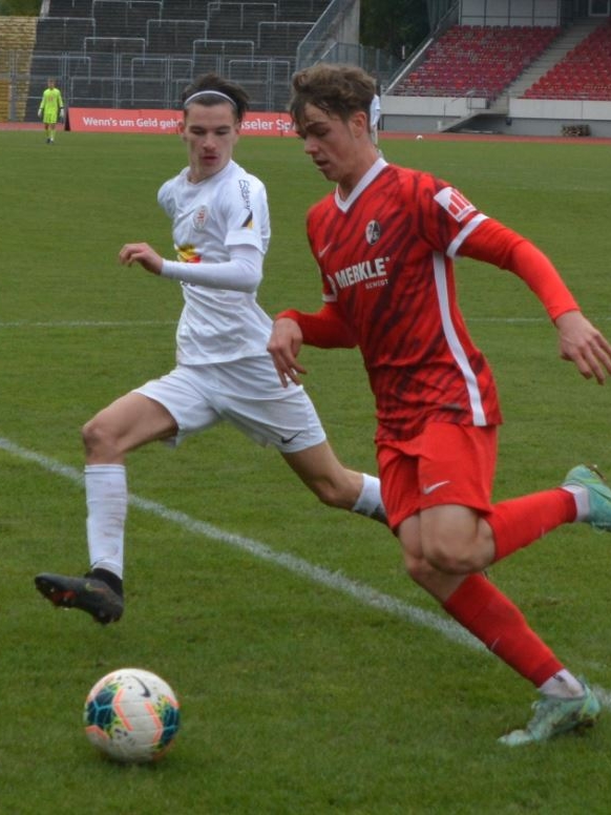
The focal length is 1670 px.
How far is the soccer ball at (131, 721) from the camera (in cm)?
443.4
